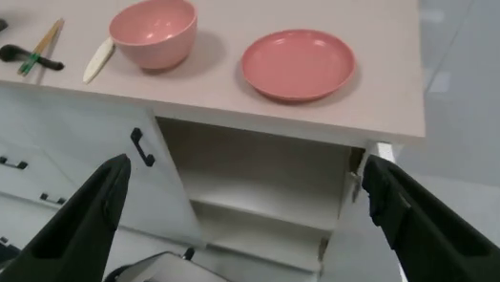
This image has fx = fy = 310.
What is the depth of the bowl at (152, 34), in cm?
51.7
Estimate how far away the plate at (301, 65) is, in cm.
46.0
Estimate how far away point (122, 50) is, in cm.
47.6
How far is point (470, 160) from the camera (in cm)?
110.5
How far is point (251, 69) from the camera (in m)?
0.494
